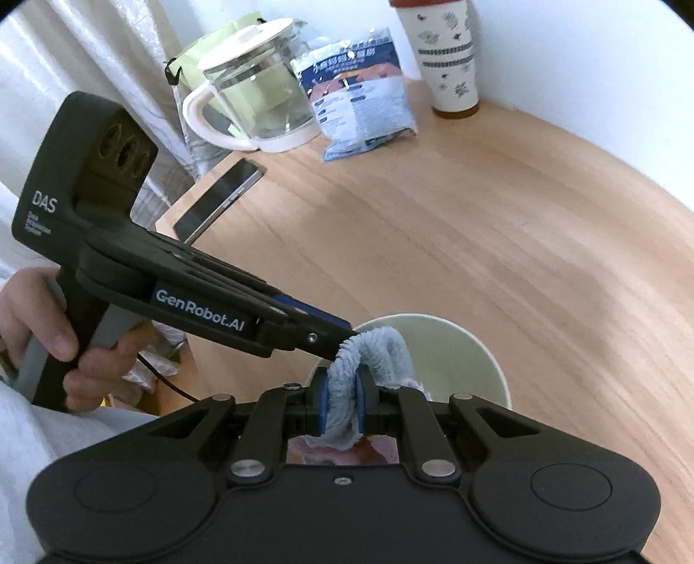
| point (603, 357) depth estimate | 0.175 meters. |
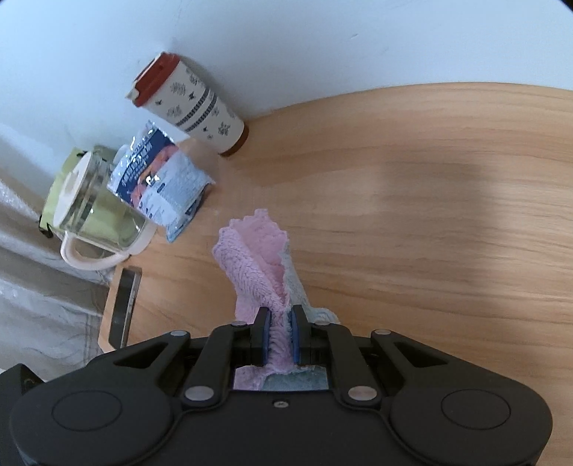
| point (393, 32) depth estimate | 0.209 meters. |
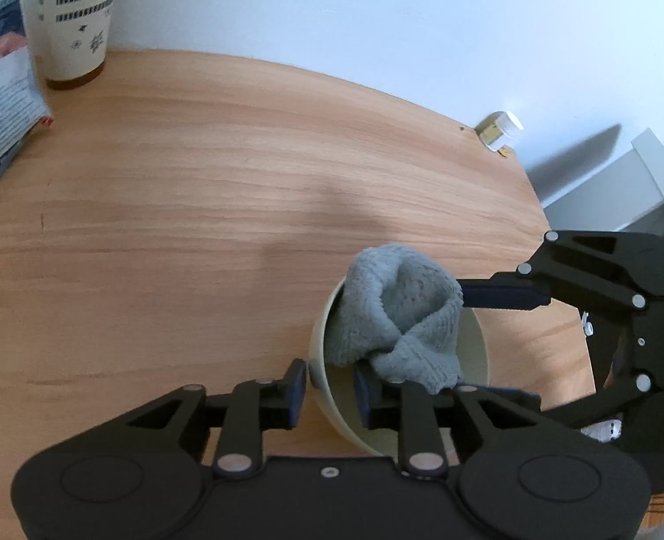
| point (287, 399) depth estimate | 0.094 meters. |
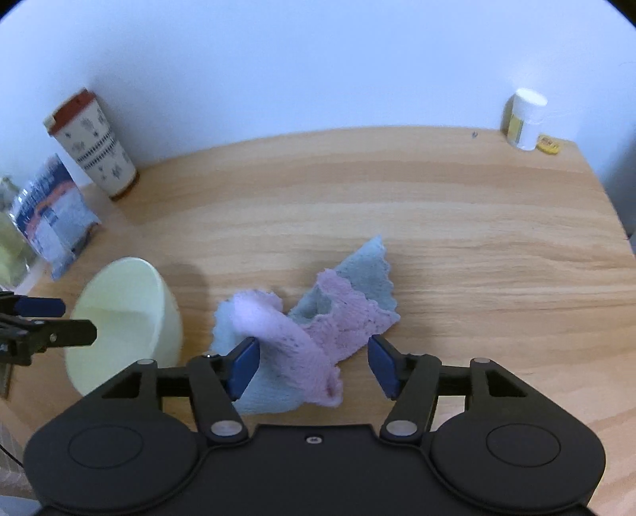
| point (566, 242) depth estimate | 0.199 meters. |
